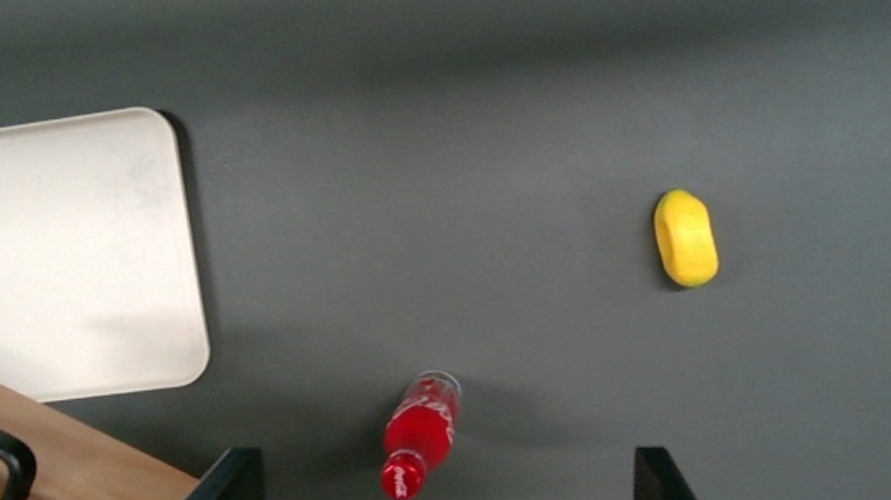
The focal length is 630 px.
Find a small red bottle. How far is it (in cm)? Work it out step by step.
Position in the image: (420, 427)
Endpoints: (389, 420), (448, 449)
Size in the image = √((448 - 389)² + (449 - 420)²) = 66 px
True size ≈ 4.9 cm
Depth = focal length × true size / size in the image = 630 × 4.9 / 66 = 46.8 cm
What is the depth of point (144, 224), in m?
0.61
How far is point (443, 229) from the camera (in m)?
0.59
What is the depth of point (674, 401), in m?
0.59
